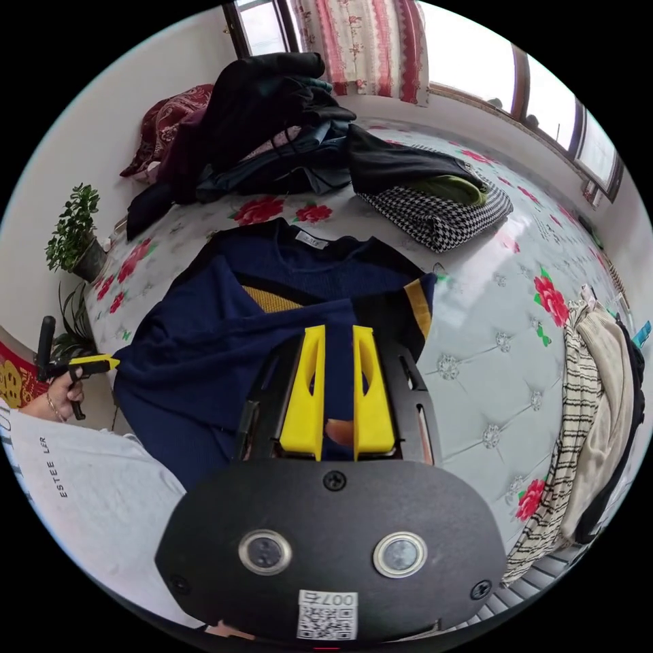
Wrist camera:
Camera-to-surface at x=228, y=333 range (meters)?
The surface at x=228, y=333 appears at a camera distance of 0.346 m.
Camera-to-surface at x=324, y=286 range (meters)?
The surface at x=324, y=286 appears at a camera distance of 0.392 m.
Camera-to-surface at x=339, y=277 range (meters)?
The surface at x=339, y=277 appears at a camera distance of 0.395 m.
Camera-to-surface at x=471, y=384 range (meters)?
The surface at x=471, y=384 appears at a camera distance of 0.286 m.
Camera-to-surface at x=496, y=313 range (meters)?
The surface at x=496, y=313 appears at a camera distance of 0.336 m.
